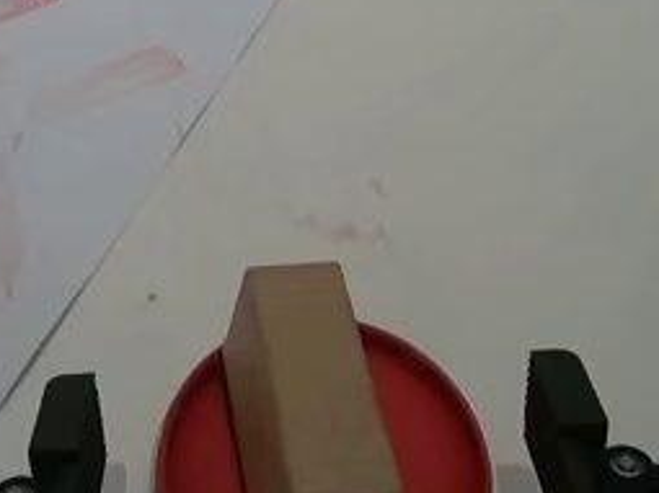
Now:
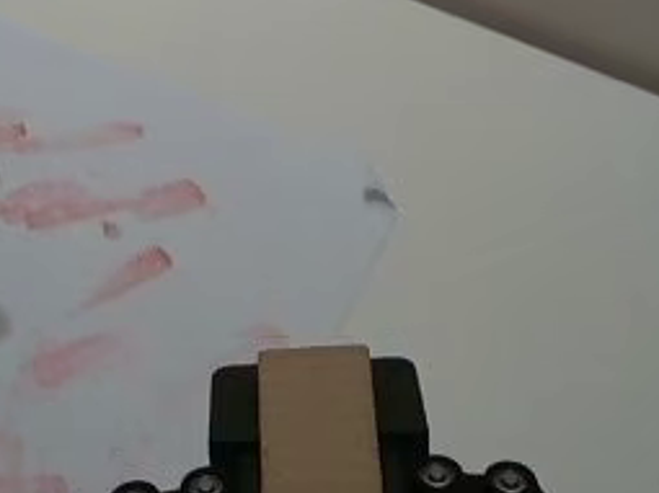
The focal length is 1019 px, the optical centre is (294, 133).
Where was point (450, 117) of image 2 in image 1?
out of view
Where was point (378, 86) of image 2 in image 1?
out of view
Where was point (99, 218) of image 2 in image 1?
out of view
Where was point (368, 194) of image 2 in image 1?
out of view
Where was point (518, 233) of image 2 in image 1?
out of view
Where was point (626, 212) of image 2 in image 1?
out of view
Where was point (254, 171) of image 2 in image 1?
out of view
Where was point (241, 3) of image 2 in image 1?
out of view
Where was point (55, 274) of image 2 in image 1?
out of view
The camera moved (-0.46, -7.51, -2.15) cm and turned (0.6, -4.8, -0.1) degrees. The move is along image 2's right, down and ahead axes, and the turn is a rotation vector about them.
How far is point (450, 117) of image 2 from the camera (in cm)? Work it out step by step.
Match in image 1: out of view, so can't triangulate
Depth ≈ 35.7 cm
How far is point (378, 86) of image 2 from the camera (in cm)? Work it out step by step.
Match in image 1: out of view, so can't triangulate
Depth ≈ 36.5 cm
